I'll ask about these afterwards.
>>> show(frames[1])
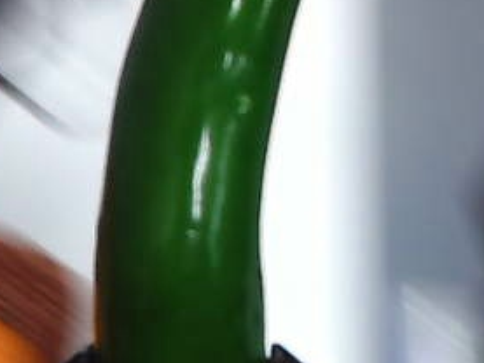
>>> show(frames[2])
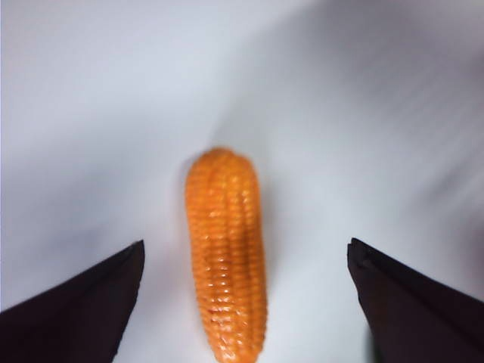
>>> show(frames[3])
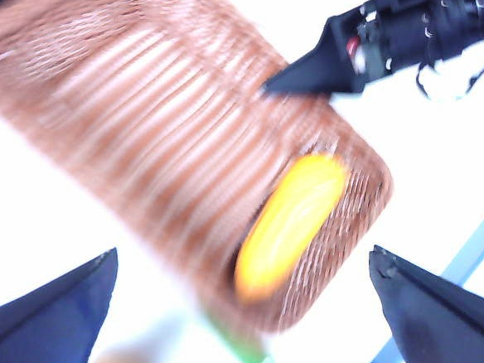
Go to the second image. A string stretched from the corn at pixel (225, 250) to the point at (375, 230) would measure 133 millimetres.
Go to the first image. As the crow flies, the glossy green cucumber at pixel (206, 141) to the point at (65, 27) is 370 millimetres.
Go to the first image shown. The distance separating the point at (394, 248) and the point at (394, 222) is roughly 18 millimetres.
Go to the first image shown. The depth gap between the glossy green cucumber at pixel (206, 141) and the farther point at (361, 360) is 388 millimetres.
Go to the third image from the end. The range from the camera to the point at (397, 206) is 533 millimetres.
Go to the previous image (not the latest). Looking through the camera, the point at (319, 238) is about 260 millimetres away.
